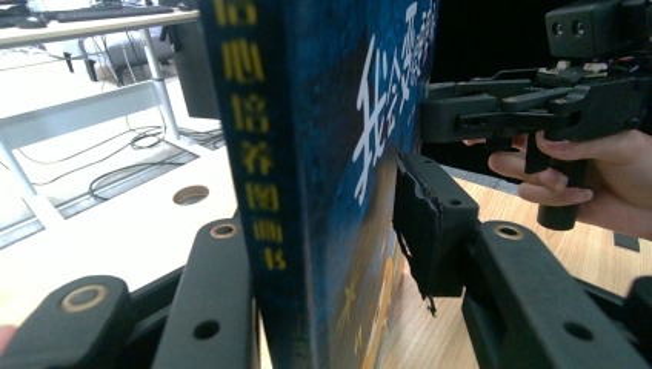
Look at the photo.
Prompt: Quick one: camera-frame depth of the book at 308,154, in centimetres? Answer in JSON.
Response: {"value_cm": 4.4}

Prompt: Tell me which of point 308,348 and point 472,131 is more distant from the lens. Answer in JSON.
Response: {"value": "point 472,131"}

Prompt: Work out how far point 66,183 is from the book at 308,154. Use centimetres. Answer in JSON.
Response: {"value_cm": 211.8}

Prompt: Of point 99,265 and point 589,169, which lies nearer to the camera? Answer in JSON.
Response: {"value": "point 589,169"}

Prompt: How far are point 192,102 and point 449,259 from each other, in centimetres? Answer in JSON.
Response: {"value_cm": 212.9}

